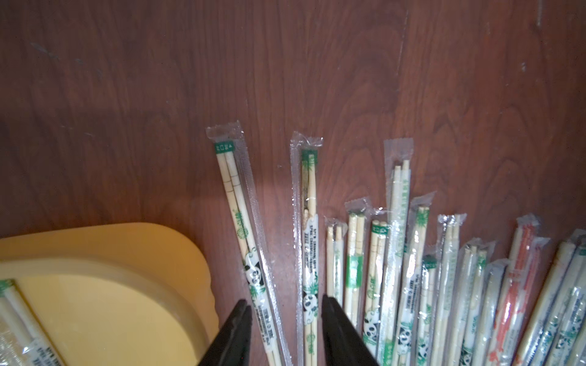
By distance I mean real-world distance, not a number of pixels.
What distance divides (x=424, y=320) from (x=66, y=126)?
0.305m

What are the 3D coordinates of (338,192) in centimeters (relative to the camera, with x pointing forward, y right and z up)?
(15.2, 3.6, -0.5)

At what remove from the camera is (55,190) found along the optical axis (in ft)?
0.404

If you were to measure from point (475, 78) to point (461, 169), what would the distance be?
0.063 metres

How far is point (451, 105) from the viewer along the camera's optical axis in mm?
151

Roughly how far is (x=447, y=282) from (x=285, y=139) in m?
0.189

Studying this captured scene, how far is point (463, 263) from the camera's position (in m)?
0.185

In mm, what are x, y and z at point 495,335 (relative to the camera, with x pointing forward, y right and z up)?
(211, 213, -145)

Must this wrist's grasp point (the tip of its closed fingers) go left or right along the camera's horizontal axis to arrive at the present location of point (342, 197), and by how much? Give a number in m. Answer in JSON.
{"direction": "right", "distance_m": 0.040}

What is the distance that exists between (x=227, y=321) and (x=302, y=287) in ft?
0.324

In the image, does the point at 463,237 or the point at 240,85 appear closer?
the point at 240,85

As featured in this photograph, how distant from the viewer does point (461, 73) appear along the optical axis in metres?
0.147

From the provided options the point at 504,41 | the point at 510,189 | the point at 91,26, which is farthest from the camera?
the point at 510,189

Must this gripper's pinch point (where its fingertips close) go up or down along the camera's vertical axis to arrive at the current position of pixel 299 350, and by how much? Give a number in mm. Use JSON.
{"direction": "down", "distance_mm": 83}

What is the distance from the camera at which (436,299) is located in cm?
19.0

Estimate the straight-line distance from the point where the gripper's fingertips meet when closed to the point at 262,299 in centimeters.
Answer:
7.3

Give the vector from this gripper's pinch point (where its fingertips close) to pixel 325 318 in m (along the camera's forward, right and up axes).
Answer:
(-0.007, 0.015, -0.003)

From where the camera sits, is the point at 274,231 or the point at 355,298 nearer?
the point at 274,231

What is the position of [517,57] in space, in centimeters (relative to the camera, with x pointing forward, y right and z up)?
(15.1, 16.8, 8.9)

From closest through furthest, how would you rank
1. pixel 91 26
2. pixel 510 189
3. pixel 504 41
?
1. pixel 91 26
2. pixel 504 41
3. pixel 510 189

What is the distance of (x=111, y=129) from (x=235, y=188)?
0.255 feet

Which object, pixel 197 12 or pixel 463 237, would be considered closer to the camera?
pixel 197 12

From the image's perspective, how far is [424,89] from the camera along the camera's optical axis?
145 millimetres

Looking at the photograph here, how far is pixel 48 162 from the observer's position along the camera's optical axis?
0.392 feet

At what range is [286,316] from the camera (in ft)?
0.548

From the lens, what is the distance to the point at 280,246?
15.3 centimetres

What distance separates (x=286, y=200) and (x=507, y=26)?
0.194 m
